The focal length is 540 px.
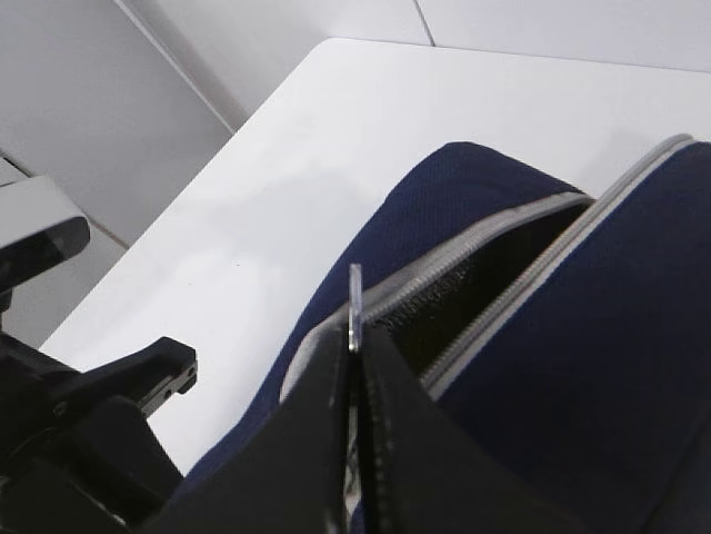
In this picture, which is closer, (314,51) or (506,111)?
(506,111)

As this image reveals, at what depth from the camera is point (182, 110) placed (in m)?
1.406

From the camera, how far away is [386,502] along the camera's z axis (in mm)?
63

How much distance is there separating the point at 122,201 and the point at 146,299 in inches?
29.15

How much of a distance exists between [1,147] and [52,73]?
187mm

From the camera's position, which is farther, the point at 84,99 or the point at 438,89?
the point at 84,99

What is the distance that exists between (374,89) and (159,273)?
35.1 centimetres

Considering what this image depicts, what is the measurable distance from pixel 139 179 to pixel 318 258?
0.935 meters

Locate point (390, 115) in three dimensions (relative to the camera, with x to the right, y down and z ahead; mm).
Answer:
(38, -154, 641)

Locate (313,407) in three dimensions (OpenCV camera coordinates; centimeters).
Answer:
(-0.7, 2.5, 8.4)

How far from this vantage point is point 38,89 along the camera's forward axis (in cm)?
113.0

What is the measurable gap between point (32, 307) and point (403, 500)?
1.296 m

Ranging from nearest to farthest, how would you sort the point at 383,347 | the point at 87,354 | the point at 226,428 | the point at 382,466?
the point at 382,466
the point at 383,347
the point at 226,428
the point at 87,354

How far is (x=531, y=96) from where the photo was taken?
1.802 feet

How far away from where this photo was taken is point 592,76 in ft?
1.721

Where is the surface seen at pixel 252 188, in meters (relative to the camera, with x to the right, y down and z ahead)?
(-0.132, -0.073, 0.685)

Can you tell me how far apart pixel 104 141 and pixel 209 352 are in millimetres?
892

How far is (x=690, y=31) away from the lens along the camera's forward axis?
1.441 ft

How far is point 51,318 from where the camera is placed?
3.899 feet

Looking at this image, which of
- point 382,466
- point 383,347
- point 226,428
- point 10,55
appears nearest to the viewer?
point 382,466

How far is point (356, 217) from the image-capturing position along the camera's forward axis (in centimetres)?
56.7

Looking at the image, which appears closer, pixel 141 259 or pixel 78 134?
pixel 141 259

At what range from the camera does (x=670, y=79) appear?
0.479 m
